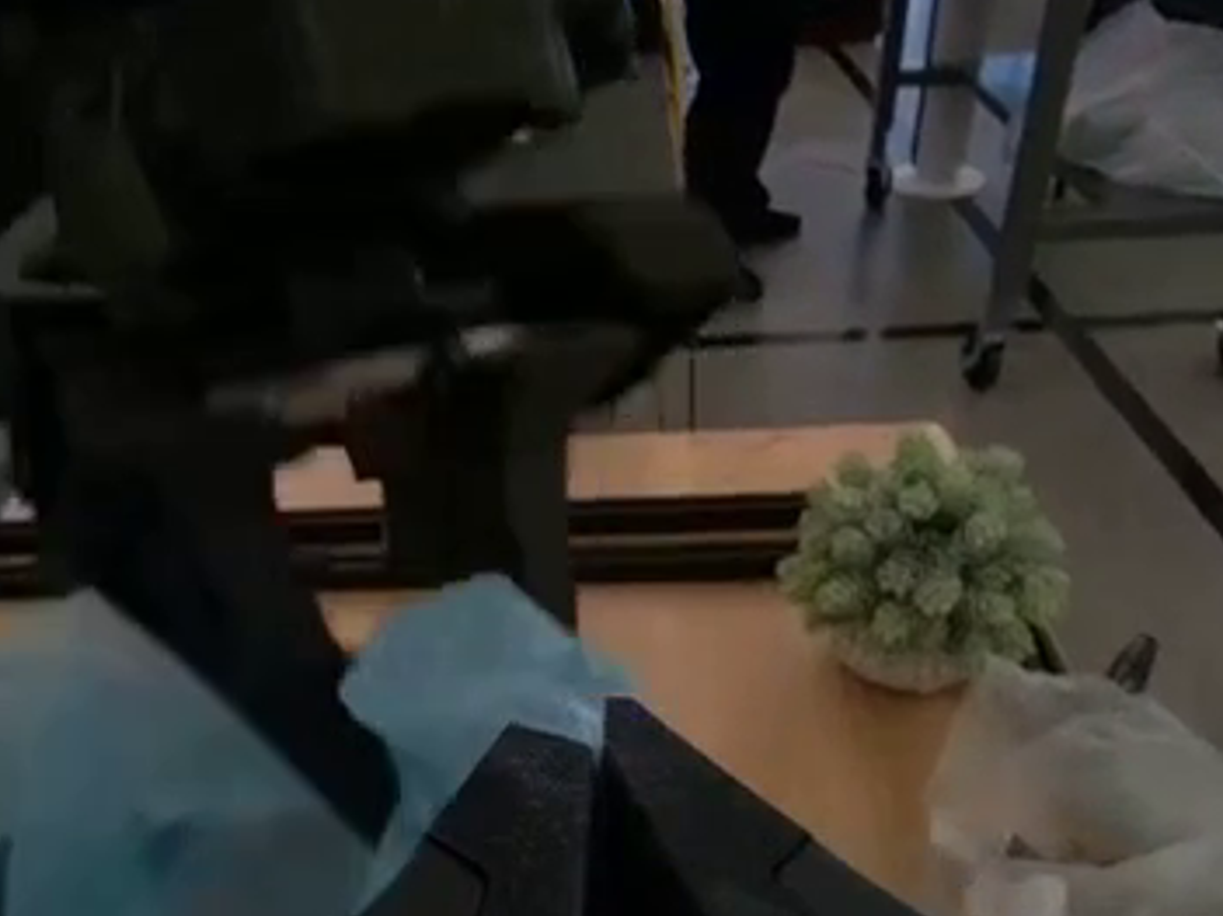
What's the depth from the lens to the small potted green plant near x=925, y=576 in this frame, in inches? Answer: The camera is separated from the small potted green plant near x=925, y=576 by 23 inches.
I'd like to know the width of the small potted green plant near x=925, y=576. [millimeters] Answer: Edge to edge, the small potted green plant near x=925, y=576 spans 133 millimeters.
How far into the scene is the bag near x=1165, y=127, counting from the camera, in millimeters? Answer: From the viewpoint of this photo, the bag near x=1165, y=127 is 2364 millimeters away.
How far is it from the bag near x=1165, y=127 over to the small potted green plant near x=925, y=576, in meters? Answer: From the bag near x=1165, y=127 to the small potted green plant near x=925, y=576 it is 2.36 meters.
